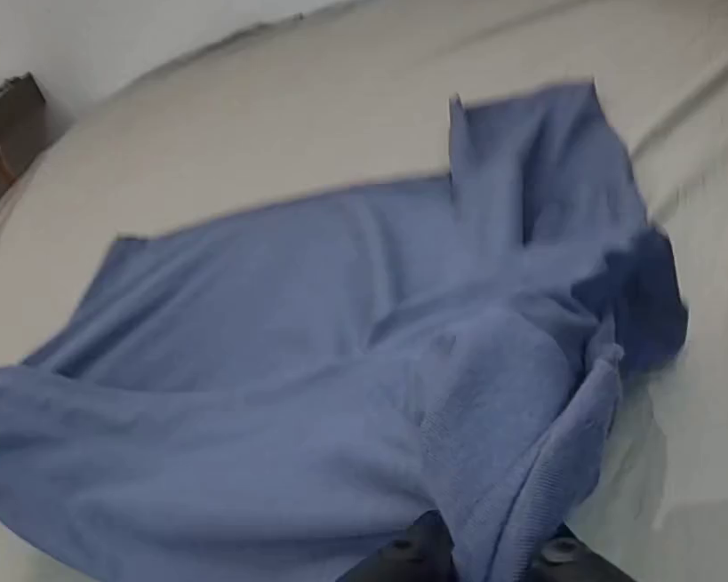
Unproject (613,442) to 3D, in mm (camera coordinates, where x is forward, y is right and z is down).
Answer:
(234, 128, 81)

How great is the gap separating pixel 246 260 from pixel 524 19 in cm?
58.8

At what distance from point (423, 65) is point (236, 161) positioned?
0.294m

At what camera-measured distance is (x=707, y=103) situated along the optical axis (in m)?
0.397

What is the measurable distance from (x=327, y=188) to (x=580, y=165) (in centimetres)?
25.4

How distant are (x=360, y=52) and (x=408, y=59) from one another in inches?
5.61

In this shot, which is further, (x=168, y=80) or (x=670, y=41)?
(x=168, y=80)

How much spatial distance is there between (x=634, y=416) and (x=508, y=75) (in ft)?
1.557

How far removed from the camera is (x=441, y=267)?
35.1 cm

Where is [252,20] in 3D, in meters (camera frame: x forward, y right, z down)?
(1.304, -0.356, -0.750)

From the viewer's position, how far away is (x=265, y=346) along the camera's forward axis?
0.379 meters

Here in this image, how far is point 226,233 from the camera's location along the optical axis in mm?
515

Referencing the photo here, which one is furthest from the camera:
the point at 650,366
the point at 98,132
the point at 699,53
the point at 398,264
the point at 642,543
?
the point at 98,132

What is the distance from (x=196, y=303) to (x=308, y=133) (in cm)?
29.4

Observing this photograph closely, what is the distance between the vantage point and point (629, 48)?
0.529 m

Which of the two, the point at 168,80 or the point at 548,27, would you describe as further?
the point at 168,80

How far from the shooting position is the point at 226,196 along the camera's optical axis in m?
0.598

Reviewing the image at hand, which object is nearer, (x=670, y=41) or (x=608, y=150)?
(x=608, y=150)

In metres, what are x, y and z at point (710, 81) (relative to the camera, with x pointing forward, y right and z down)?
(0.421, 0.359, -0.236)

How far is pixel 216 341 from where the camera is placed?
405mm

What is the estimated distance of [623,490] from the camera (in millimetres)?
215

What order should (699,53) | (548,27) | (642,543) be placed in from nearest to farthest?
(642,543) → (699,53) → (548,27)

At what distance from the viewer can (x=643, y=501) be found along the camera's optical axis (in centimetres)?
20.7
